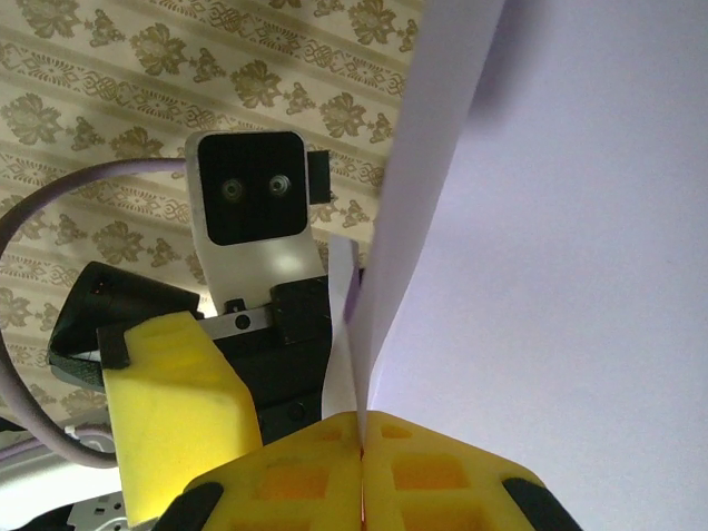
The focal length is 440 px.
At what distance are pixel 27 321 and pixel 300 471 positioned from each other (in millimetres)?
716

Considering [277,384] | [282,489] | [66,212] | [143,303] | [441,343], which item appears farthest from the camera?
[66,212]

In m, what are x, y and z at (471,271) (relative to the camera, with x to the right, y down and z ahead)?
(0.051, 0.002, 0.190)

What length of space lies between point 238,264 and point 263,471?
12.3 cm

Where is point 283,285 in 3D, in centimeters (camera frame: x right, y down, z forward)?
(-2.9, 0.8, 17.8)

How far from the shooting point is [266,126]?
65.4 centimetres

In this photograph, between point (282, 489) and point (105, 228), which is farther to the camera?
point (105, 228)

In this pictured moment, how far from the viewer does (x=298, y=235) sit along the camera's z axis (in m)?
0.19

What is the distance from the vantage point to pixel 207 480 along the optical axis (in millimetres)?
65

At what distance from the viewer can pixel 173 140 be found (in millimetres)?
636

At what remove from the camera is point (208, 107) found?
633 millimetres

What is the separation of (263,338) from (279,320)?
0.01m

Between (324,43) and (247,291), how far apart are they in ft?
1.85

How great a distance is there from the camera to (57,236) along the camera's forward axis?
1.976 ft

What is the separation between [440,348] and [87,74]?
2.033ft

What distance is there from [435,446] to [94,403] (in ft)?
2.43

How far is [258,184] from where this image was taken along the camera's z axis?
17.9 centimetres

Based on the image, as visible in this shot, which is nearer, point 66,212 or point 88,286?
point 88,286

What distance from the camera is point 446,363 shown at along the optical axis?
0.19 metres

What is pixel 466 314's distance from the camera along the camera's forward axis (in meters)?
0.19

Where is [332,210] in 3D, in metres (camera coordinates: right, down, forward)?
(-0.035, -0.088, 0.705)

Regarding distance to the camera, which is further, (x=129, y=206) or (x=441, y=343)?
(x=129, y=206)

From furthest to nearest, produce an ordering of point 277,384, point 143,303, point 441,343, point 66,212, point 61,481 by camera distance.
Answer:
point 66,212, point 61,481, point 143,303, point 441,343, point 277,384
